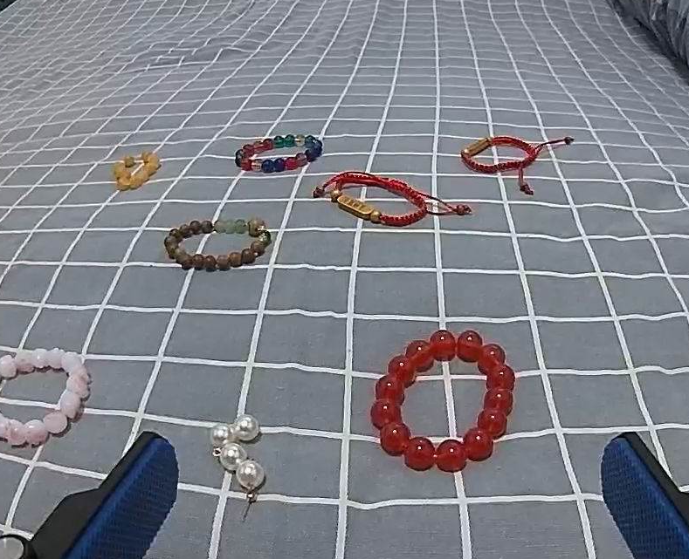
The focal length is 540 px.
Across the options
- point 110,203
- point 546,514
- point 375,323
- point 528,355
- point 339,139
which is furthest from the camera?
point 339,139

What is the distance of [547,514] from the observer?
192mm

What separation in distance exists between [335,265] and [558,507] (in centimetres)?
18.5

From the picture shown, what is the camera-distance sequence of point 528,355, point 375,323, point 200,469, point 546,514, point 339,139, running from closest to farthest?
point 546,514 < point 200,469 < point 528,355 < point 375,323 < point 339,139

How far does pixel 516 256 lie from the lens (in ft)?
1.046

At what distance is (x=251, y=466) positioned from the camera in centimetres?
21.2

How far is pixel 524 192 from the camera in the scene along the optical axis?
372 millimetres

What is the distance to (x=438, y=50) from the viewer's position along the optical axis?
67.4 centimetres

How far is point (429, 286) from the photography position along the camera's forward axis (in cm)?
30.3

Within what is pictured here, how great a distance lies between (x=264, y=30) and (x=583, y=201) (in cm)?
59.8

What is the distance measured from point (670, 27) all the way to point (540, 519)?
30.38 inches

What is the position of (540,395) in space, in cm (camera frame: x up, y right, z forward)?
(-5.6, 9.4, 24.3)

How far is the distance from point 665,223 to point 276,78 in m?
0.454

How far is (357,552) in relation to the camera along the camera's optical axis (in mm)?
188

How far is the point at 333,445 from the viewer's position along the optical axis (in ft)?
0.753

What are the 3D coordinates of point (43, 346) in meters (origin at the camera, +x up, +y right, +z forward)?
(-0.038, -0.178, 0.280)

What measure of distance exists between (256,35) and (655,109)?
56.5 cm

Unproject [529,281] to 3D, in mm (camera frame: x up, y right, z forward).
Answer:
(-1, 108, 302)

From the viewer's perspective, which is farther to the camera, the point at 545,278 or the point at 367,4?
the point at 367,4

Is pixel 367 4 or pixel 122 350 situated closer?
pixel 122 350

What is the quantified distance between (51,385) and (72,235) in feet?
0.458

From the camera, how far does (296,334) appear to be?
0.280m

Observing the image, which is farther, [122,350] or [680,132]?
[680,132]
